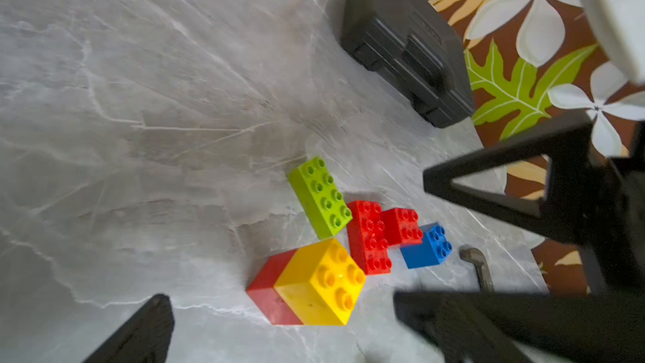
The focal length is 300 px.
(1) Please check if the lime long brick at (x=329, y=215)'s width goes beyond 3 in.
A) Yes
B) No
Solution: B)
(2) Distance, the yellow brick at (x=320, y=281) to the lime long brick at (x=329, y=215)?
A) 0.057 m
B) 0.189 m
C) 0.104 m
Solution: C)
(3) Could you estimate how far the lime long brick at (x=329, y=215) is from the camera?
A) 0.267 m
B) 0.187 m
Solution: A)
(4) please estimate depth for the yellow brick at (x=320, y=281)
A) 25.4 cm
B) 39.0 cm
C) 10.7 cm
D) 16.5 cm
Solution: D)
